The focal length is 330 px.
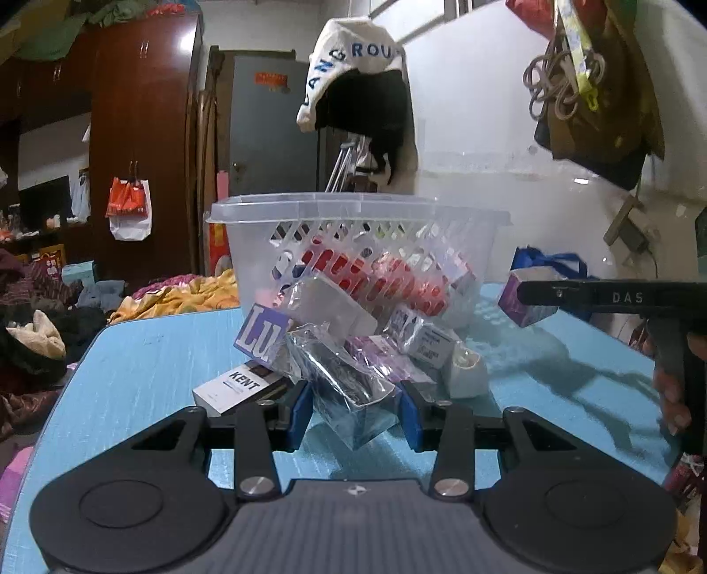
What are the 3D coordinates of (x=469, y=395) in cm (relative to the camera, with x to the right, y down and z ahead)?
(8.4, 6.0, 22.3)

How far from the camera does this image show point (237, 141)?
2280mm

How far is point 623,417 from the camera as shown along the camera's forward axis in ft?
0.618

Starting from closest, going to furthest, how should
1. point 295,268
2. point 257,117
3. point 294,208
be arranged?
point 294,208 < point 295,268 < point 257,117

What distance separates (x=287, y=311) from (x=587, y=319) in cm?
73.9

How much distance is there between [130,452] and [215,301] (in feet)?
3.323

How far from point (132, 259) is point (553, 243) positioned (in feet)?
8.192

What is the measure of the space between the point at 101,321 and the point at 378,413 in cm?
120.5

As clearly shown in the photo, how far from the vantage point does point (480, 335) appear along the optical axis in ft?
1.070

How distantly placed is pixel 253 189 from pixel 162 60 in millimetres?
1365

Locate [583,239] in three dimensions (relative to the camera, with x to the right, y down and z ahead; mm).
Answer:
(577, -183, 666)

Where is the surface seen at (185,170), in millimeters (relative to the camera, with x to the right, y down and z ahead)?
(-1186, -1009, 1964)

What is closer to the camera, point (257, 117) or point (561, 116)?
point (561, 116)

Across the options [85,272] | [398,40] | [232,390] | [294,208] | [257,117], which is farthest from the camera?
[257,117]

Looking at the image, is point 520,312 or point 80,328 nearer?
point 520,312

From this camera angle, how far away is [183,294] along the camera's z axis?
1122 millimetres

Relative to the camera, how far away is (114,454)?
6.0 centimetres

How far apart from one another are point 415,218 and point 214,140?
8.865ft

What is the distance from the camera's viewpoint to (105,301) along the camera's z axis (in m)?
1.053

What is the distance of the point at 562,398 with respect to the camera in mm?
220

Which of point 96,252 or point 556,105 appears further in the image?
point 96,252

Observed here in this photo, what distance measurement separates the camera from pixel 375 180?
1509mm

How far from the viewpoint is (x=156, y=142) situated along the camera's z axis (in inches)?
70.21
